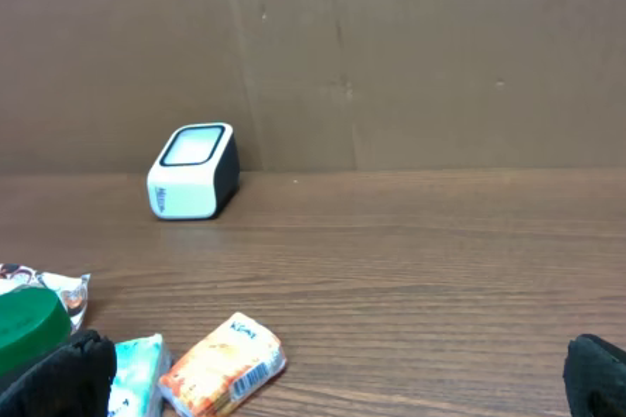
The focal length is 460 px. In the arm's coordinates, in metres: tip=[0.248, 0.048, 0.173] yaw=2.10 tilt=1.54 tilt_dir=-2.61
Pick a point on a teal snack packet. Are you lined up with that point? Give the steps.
Teal snack packet: at (144, 358)
Where the gripper would land, going straight down: below the image
Offset right in the image ≈ -0.164 m
Offset up in the image ≈ 0.165 m
Image right, in the arm's axes = (cos(yaw), sin(yaw)) = (cos(2.10), sin(2.10)) = (-0.505, 0.863)
Image up, in the arm's axes = (-sin(yaw), cos(yaw)) = (-0.863, -0.505)
Move = offset right · image right + offset up · image up = -0.164 · (-0.505, 0.863) + 0.165 · (-0.863, -0.505) = (-0.060, -0.225) m
Goal = tip + move = (0.248, 0.048) + (-0.060, -0.225) = (0.188, -0.177) m
Length of the move = √((-0.060)² + (-0.225)²) = 0.233 m
Lined up (within 0.02 m)? 0.233 ≥ 0.02, so no
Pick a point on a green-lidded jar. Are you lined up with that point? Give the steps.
Green-lidded jar: at (16, 326)
Where the gripper would land, going straight down: below the image
Offset right in the image ≈ -0.221 m
Offset up in the image ≈ 0.145 m
Image right, in the arm's axes = (cos(yaw), sin(yaw)) = (cos(2.10), sin(2.10)) = (-0.505, 0.863)
Image up, in the arm's axes = (-sin(yaw), cos(yaw)) = (-0.863, -0.505)
Move = offset right · image right + offset up · image up = -0.221 · (-0.505, 0.863) + 0.145 · (-0.863, -0.505) = (-0.014, -0.264) m
Goal = tip + move = (0.248, 0.048) + (-0.014, -0.264) = (0.234, -0.216) m
Length of the move = √((-0.014)² + (-0.264)²) = 0.264 m
Lined up (within 0.02 m)? 0.264 ≥ 0.02, so no
